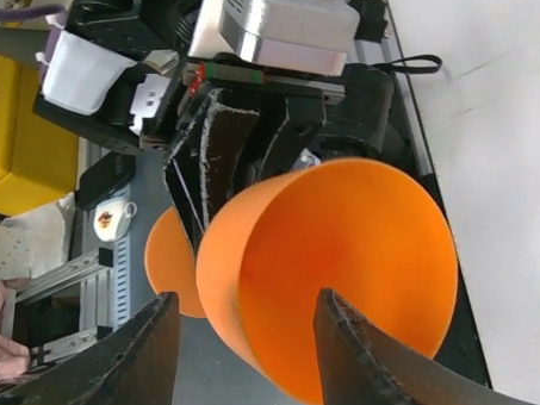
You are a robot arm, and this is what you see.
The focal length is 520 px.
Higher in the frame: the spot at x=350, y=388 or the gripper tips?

The gripper tips are higher in the frame.

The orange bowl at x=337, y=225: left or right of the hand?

Right, that's it.

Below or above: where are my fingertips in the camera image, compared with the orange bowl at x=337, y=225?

In the camera image, the fingertips are below the orange bowl at x=337, y=225.

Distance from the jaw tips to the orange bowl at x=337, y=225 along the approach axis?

5.1 centimetres forward.

